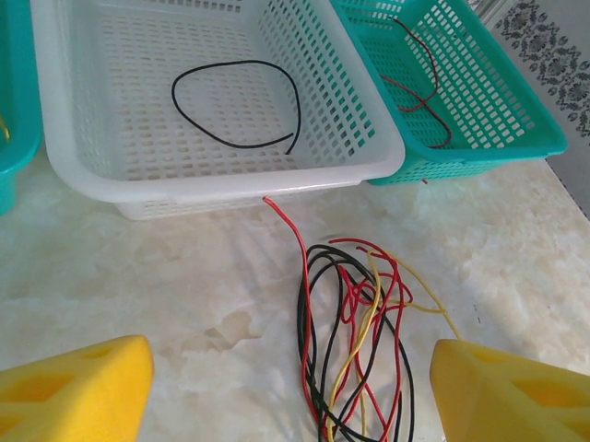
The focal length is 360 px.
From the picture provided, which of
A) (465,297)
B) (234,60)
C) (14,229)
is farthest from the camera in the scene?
(234,60)

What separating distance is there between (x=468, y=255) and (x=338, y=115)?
230mm

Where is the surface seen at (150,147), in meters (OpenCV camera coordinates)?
(-0.130, -0.072, 0.339)

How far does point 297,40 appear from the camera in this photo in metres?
0.409

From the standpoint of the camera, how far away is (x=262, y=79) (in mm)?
436

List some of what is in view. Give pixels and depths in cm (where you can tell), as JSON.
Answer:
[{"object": "tangled cables", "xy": [369, 304]}, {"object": "looped black wire", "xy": [295, 101]}, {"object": "white basket", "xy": [387, 157], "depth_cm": 30.3}, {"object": "dark red wire", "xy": [435, 74]}]

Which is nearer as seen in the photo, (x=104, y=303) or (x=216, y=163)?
(x=104, y=303)

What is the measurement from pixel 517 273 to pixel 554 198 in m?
0.198

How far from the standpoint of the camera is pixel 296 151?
400mm

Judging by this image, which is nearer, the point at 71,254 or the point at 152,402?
the point at 152,402

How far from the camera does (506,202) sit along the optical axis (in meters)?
0.509

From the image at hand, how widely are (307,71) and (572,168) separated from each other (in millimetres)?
535

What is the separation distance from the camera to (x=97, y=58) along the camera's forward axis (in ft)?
1.159

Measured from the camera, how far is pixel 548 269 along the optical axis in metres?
0.471

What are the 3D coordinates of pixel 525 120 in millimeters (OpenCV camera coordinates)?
(302, -132, 457)

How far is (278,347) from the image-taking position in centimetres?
30.1

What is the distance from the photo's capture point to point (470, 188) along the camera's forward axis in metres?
0.495

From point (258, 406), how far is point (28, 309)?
7.08 inches
